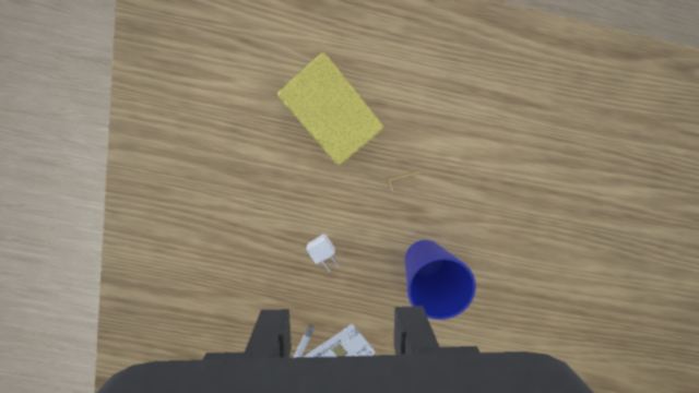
depth of point (509, 122) (cm) = 40
sensor-to-charger @ (321, 250) distance (cm) = 42
camera range to the pen @ (305, 341) (cm) = 45
more remote of point (692, 44) and the card @ (343, 345) = point (692, 44)
the charger @ (321, 250) to the card @ (343, 345) straight line (cm) = 15
camera range to the cup @ (438, 281) (cm) = 42
